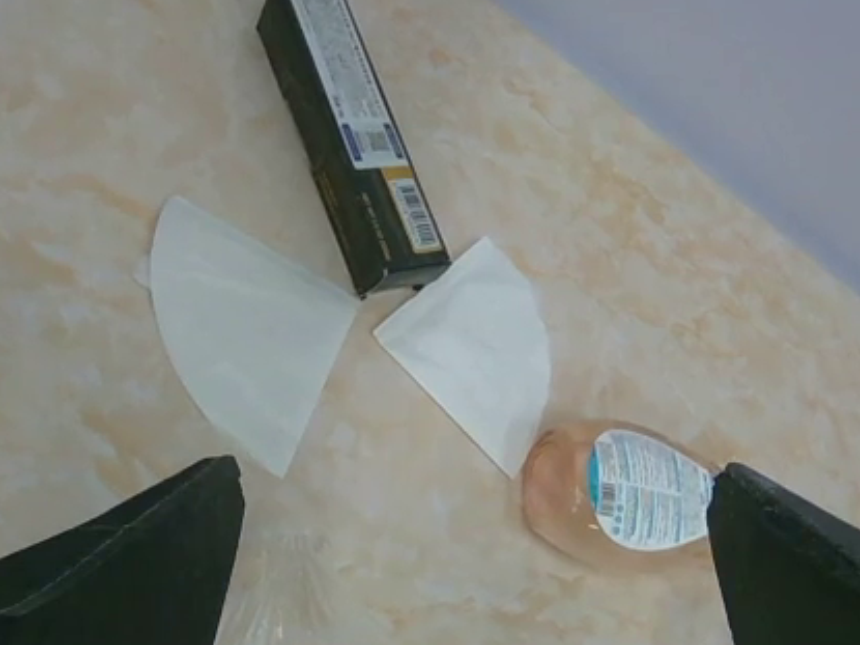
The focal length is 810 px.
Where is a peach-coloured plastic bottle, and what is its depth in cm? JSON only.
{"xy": [616, 496], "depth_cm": 44.8}
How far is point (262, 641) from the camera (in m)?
0.372
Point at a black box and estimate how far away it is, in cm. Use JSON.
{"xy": [382, 220], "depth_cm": 43.9}
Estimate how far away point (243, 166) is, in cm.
45.3
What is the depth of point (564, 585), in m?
0.472
